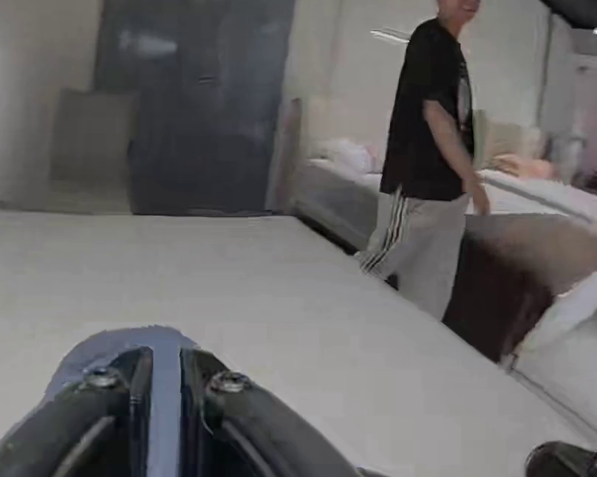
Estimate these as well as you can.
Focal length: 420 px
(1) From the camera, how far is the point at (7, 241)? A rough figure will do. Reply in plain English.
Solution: Estimated at 88 centimeters.
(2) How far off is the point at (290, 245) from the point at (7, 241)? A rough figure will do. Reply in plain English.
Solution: About 82 centimeters.
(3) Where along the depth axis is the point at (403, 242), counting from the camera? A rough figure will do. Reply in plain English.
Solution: 156 centimeters or so.
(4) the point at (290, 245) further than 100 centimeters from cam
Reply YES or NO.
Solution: YES
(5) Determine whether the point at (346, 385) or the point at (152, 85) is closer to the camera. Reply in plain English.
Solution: The point at (346, 385) is the nearer one.
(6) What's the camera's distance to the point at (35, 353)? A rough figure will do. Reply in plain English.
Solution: The depth is 57 centimeters.
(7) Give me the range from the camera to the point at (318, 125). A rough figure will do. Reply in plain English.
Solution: Close to 311 centimeters.
